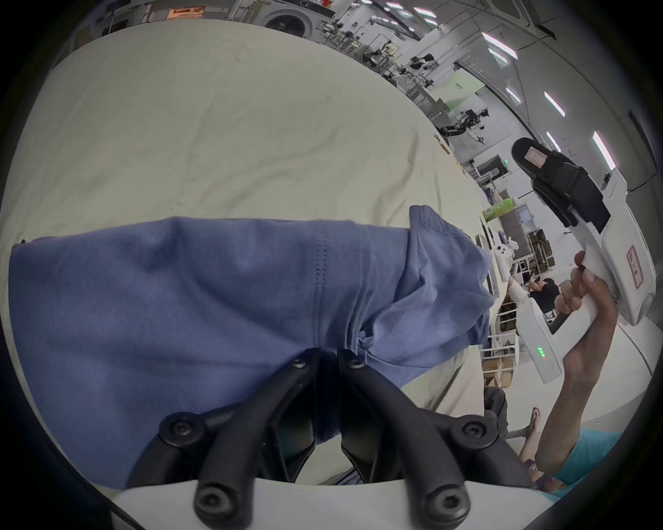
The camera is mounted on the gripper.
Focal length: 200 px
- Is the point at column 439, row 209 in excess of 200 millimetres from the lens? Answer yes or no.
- yes
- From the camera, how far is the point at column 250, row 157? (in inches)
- That's 5.0 inches.
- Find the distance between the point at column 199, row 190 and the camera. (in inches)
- Roughly 3.9 inches from the viewpoint.
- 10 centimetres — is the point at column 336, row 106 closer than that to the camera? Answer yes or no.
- no
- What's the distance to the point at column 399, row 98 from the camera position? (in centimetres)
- Close to 59.1 centimetres.
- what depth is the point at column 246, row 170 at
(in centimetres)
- Approximately 12.1 centimetres.
